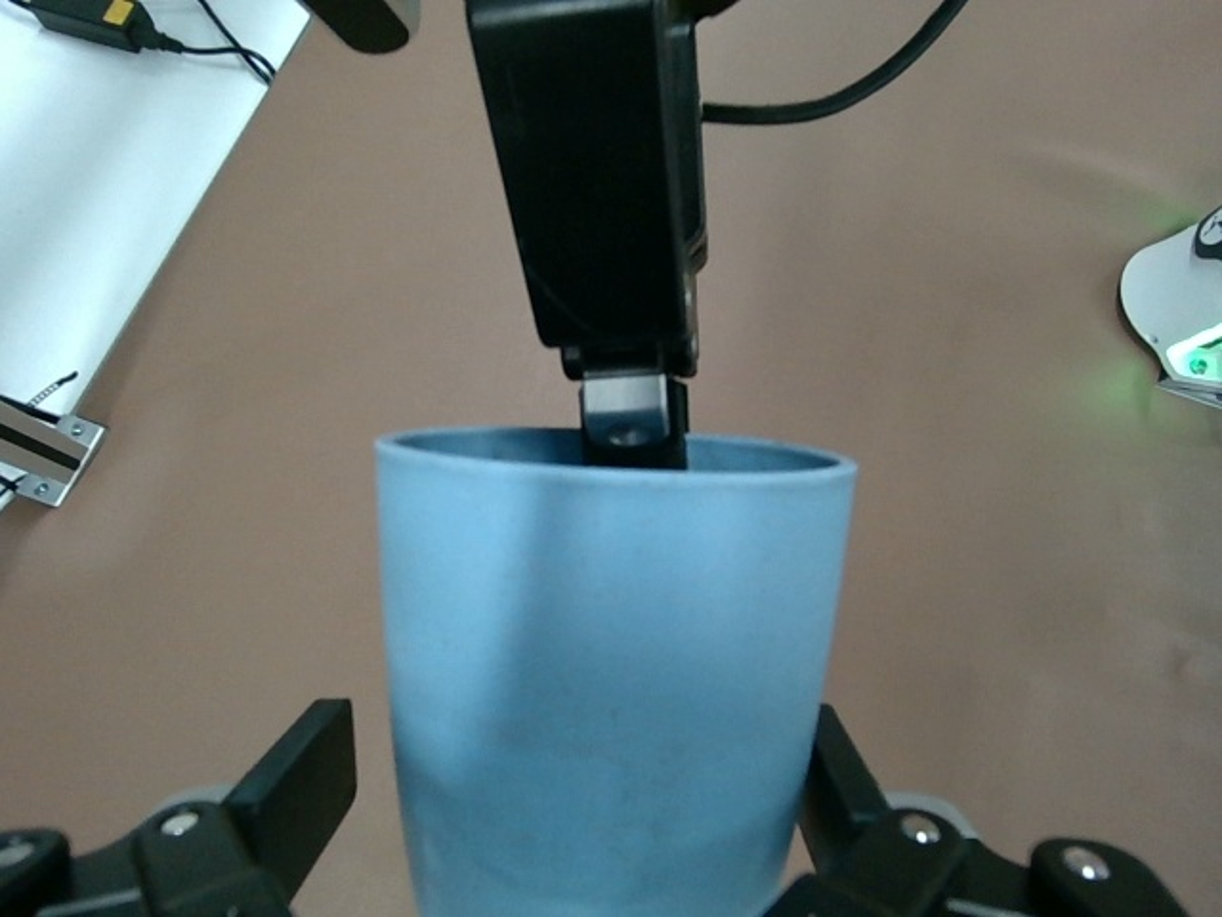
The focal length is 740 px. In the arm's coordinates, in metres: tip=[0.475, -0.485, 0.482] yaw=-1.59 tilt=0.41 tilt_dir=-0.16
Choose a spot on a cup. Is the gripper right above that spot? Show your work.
Cup: pixel (608, 635)
Where the gripper would land: (570, 746)
Offset right in the picture ≈ 0.006 m
Offset up in the picture ≈ 0.017 m
Picture right, in the arm's axes = (cos(yaw), sin(yaw)) = (cos(-1.59), sin(-1.59)) = (-0.019, -1.000)
Picture up, in the arm's axes = (-sin(yaw), cos(yaw)) = (1.000, -0.019)
Move = offset right · picture right + offset up · picture up = 0.006 · (-0.019, -1.000) + 0.017 · (1.000, -0.019) = (0.017, -0.006) m
Goal = tip + move = (0.475, -0.485) + (0.017, -0.006) = (0.492, -0.491) m
Length of the move = √(0.017² + (-0.006)²) = 0.018 m
Lined up (within 0.02 m)? 0.018 < 0.02, so yes
